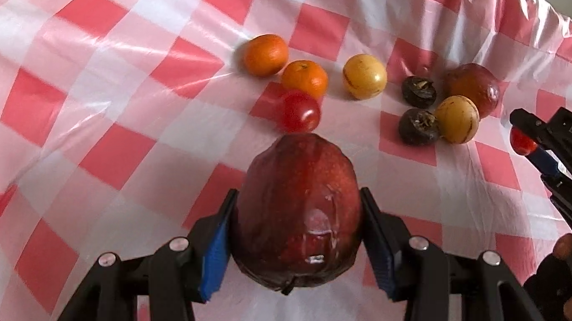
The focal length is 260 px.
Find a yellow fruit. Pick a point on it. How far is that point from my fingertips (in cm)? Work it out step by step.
Where the fingertips would meet: pixel (299, 197), depth ≈ 13.1 cm
Yellow fruit: pixel (365, 74), depth ≈ 23.5 cm
Forward = object depth - fingertip depth = 23.5 - 13.1 = 10.4 cm
Right of the fingertips ≈ 6.2 cm
Down from the fingertips ≈ -8.7 cm
Distance = √(forward² + right² + down²) = √(10.4² + 6.2² + (-8.7)²) = 14.9 cm
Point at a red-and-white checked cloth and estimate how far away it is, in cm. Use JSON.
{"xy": [113, 114], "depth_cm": 19.3}
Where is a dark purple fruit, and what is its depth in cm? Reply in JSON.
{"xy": [419, 125], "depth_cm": 20.9}
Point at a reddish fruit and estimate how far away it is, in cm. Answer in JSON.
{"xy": [295, 230], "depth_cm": 8.2}
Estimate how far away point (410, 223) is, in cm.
16.2
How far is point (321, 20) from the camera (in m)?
0.275
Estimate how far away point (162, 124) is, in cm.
20.0
